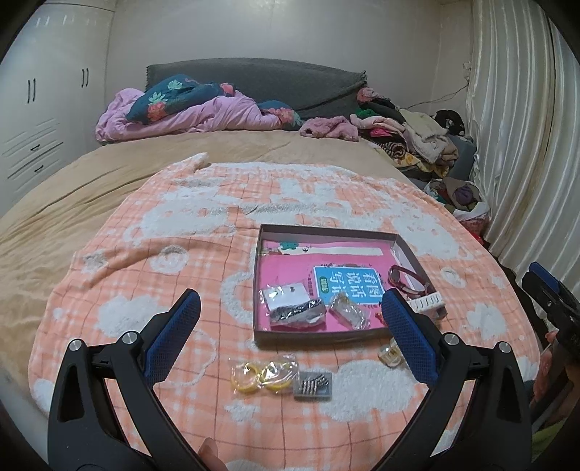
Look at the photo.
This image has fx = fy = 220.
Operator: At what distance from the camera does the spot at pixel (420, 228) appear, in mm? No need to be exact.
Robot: I'd say 566 mm.
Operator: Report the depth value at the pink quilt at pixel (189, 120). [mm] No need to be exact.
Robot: The camera is 1216 mm from the pink quilt at pixel (189, 120).
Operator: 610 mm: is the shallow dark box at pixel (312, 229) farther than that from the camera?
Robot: No
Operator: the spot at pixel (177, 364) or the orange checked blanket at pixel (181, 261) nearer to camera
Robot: That's the spot at pixel (177, 364).
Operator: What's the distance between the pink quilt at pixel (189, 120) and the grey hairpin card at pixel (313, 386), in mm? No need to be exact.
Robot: Approximately 1508 mm.
